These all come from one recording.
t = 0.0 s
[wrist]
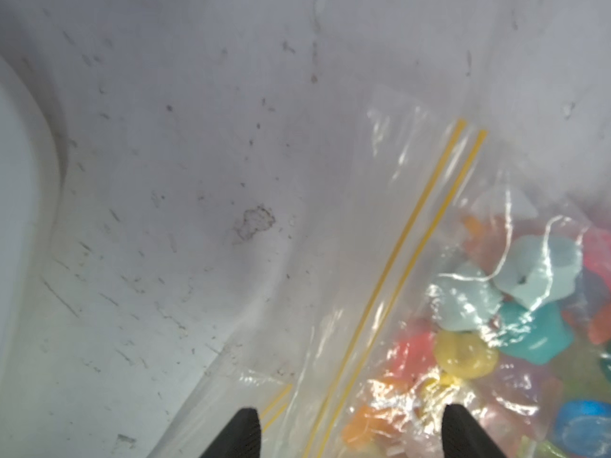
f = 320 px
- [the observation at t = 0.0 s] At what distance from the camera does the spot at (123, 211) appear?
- 0.121m.
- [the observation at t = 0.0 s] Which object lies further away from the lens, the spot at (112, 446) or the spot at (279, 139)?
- The spot at (112, 446).
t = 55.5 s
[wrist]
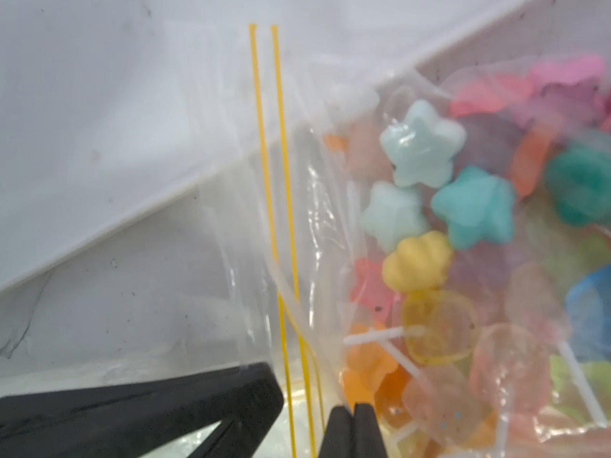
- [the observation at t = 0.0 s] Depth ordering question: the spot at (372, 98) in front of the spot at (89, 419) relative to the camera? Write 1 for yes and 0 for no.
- 1
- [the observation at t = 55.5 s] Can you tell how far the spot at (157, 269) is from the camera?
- 0.153m.
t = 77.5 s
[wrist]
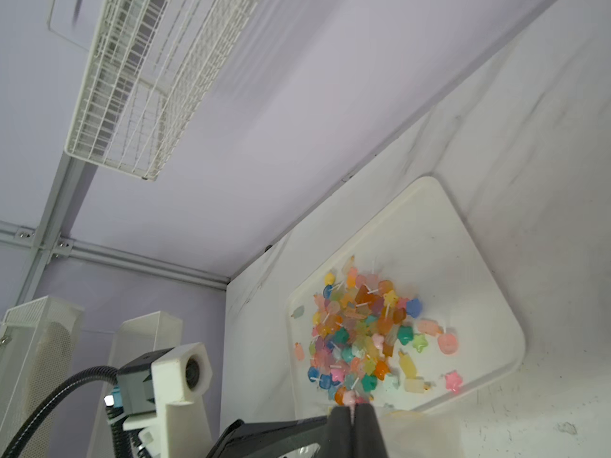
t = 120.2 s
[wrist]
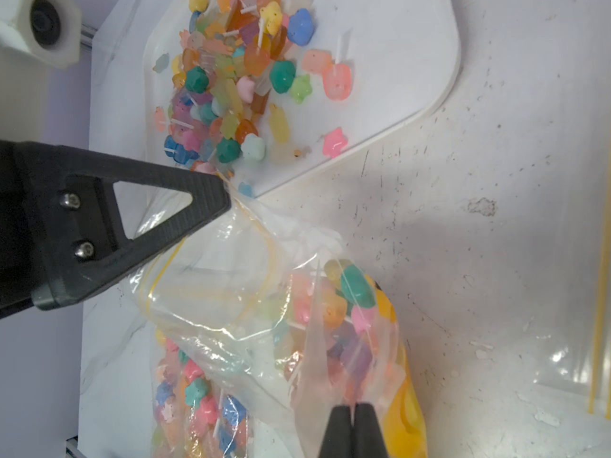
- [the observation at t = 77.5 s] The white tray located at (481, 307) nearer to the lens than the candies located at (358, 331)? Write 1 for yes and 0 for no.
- 1
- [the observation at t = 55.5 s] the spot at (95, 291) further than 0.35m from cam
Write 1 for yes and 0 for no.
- 0
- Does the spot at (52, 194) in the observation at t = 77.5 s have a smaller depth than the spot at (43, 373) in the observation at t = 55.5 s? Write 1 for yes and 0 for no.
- 0
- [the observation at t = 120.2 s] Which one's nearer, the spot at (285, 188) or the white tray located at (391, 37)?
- The white tray located at (391, 37).
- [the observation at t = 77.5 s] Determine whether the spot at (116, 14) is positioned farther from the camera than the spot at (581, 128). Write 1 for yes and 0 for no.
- 1
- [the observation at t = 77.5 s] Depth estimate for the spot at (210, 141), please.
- 0.572m.
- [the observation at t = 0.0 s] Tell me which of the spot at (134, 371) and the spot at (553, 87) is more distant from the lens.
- The spot at (134, 371).
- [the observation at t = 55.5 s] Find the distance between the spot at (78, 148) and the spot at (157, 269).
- 0.061m.
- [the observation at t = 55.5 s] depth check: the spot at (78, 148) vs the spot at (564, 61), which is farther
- The spot at (78, 148).
